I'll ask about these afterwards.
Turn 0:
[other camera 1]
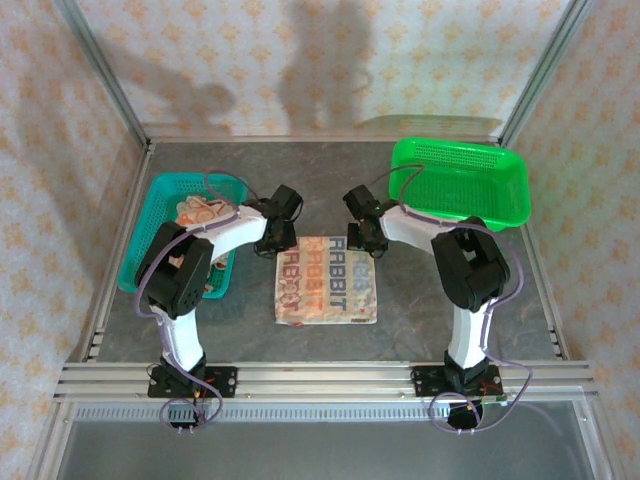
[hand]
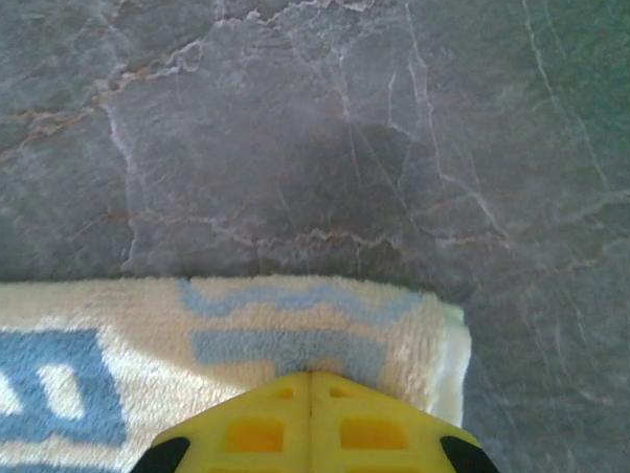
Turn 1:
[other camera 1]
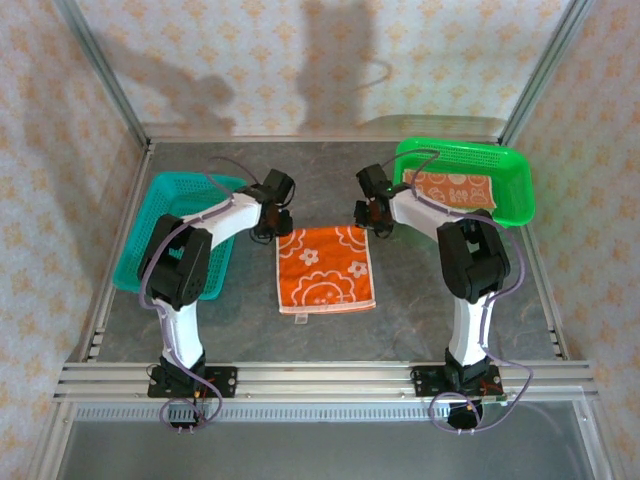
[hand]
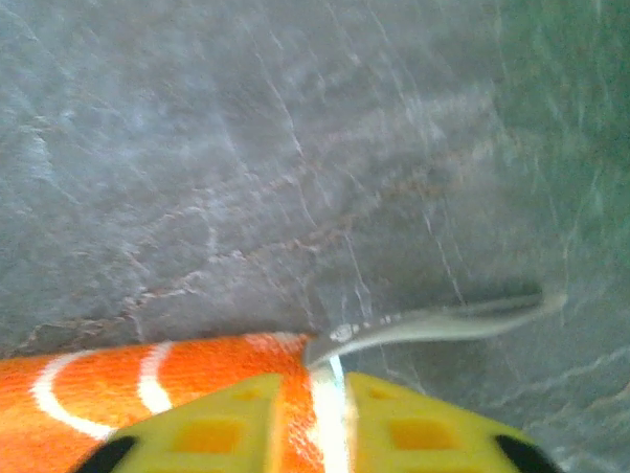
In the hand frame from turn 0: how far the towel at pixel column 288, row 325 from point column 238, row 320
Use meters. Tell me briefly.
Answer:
Roughly 0.012m in a straight line.
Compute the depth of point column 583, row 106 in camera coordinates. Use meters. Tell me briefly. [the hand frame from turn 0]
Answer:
It's 0.084m away.
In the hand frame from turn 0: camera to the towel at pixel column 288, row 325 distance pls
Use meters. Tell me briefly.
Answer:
I'd say 0.091m.
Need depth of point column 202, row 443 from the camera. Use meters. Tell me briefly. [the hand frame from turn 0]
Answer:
Around 0.062m.
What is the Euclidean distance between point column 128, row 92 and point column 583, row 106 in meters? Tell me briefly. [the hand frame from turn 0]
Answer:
About 0.099m, straight-line.
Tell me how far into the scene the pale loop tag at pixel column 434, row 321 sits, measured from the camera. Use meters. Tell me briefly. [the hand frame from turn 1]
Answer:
Estimated at 0.109m.
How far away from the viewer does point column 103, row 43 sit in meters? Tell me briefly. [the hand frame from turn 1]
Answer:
Maybe 0.118m.
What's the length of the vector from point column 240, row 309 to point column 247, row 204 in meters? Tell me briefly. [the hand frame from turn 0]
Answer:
Approximately 0.024m.
